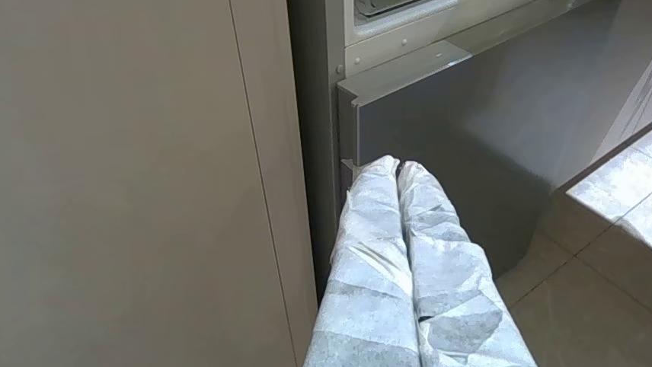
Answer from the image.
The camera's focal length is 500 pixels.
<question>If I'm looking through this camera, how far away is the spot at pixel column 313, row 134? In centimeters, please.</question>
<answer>71.1</answer>
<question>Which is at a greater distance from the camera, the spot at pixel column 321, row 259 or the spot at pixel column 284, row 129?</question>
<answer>spot at pixel column 321, row 259</answer>
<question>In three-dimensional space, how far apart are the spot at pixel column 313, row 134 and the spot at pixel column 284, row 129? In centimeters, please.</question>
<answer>5.8</answer>
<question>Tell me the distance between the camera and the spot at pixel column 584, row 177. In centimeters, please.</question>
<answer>165.0</answer>
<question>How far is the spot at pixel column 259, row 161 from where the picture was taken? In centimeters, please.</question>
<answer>67.0</answer>
